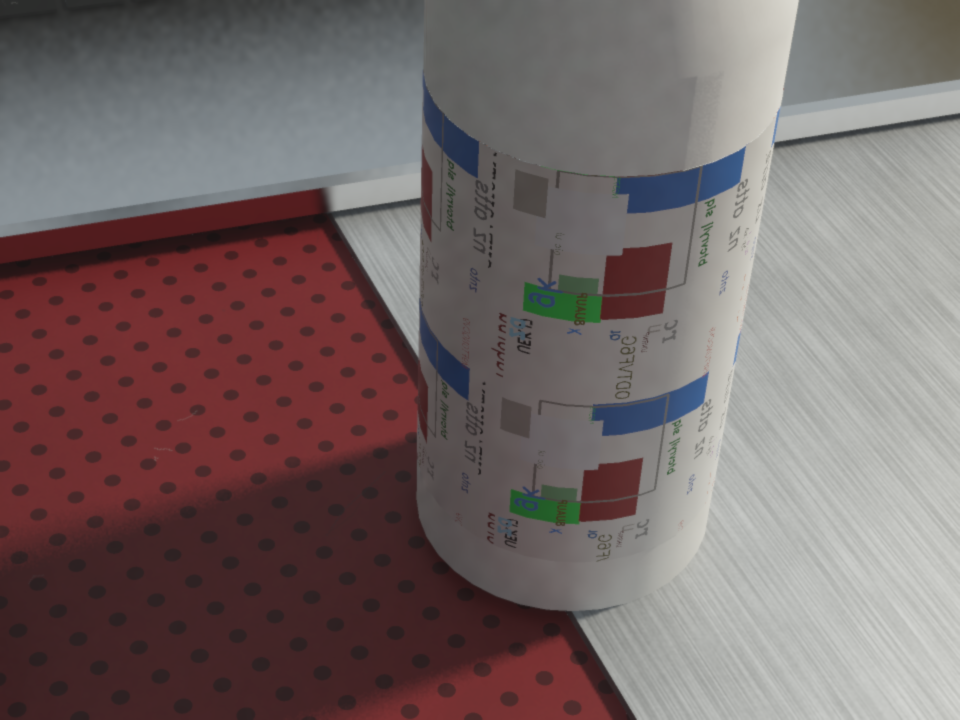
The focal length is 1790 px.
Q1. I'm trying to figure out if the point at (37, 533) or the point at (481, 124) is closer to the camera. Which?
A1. the point at (481, 124)

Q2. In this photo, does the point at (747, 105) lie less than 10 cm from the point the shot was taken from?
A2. nope

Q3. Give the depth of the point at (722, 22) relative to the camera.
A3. approx. 28.1 cm

